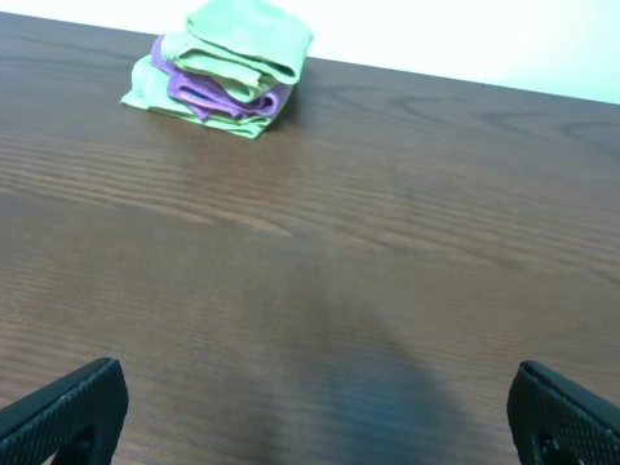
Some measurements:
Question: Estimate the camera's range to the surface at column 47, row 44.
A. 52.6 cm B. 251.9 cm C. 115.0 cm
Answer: A

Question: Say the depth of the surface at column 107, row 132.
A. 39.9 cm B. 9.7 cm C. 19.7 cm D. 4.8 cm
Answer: A

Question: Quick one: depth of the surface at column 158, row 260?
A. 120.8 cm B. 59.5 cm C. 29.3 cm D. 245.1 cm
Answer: C

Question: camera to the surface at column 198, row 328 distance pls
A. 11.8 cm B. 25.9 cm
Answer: B

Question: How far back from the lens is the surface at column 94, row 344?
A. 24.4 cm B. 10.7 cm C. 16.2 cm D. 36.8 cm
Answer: A

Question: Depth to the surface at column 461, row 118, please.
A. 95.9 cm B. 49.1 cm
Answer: B

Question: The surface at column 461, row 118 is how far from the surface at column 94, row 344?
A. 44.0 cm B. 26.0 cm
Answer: A

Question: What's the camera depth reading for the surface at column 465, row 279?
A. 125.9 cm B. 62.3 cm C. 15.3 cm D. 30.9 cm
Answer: D

